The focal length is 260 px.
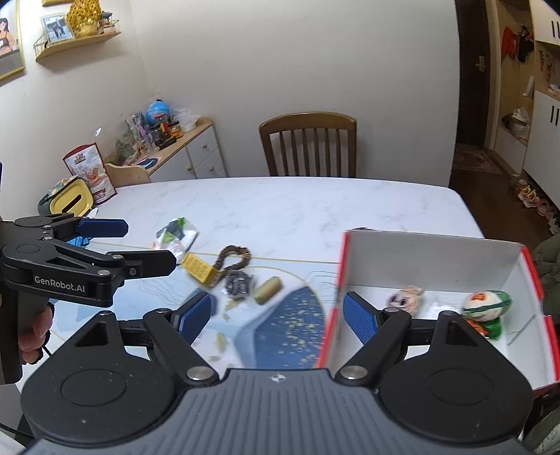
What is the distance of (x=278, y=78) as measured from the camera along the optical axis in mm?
1095

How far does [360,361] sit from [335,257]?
397 mm

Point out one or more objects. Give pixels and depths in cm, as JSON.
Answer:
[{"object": "red-edged box", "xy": [420, 256], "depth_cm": 32.2}, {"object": "blue patterned mat", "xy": [280, 333], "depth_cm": 35.3}, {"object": "white marble table", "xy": [298, 203], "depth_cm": 59.6}]

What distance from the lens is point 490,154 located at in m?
2.099

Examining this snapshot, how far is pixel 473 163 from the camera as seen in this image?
203.7 centimetres

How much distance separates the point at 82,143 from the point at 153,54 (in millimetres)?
661

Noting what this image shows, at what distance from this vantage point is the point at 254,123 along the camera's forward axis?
4.175 ft

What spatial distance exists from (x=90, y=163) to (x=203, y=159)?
1.968 feet

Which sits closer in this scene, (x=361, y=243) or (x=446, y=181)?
(x=361, y=243)

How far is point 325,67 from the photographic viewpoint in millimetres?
1011

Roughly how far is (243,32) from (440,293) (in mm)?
1281

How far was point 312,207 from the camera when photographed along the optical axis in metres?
0.574

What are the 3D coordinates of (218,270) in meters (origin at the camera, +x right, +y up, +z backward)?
(-0.107, -0.066, -0.464)

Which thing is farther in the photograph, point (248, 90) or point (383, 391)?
point (248, 90)

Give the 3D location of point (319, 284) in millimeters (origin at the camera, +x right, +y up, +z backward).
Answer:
(66, -82, -410)

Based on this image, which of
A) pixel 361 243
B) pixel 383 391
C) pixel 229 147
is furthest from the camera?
pixel 229 147

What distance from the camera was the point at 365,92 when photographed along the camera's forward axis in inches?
41.09

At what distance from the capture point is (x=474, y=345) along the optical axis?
0.059 m
